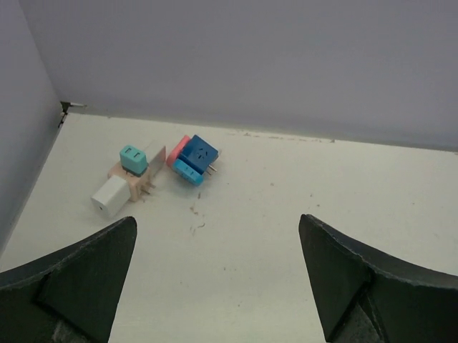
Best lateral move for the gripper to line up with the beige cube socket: left.
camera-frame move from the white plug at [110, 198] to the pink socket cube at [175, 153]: 8.7 cm right, 8.0 cm up and 9.7 cm forward
